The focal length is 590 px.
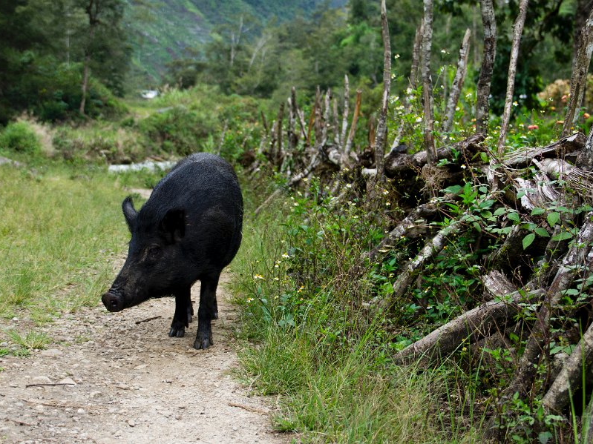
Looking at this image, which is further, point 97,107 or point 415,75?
point 97,107

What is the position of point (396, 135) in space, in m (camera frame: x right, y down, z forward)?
(1.11, -0.97, 6.56)

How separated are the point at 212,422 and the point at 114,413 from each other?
62cm

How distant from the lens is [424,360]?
383cm

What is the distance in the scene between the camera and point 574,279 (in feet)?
10.5

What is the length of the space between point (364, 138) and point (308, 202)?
237 inches

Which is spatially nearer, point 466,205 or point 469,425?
point 469,425

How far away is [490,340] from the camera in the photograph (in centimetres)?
366

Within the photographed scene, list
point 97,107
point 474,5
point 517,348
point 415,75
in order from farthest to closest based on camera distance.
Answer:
point 97,107 → point 474,5 → point 415,75 → point 517,348

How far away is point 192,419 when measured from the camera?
11.6ft

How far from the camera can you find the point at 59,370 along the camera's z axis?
13.4ft

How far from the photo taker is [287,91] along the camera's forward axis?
2989 centimetres

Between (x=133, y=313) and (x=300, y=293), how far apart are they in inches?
76.4

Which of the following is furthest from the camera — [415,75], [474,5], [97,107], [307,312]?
[97,107]

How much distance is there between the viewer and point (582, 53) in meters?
4.70

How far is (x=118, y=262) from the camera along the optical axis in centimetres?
710

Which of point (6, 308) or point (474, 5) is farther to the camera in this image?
point (474, 5)

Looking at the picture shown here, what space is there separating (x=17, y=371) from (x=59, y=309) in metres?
1.40

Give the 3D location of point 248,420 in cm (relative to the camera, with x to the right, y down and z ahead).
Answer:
(-29, 119, 352)

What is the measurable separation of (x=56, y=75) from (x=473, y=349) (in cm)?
2270

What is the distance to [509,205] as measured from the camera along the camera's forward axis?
4.18 meters

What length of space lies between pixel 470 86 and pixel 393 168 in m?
8.88

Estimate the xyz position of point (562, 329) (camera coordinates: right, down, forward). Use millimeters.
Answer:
(1352, 548, 3006)
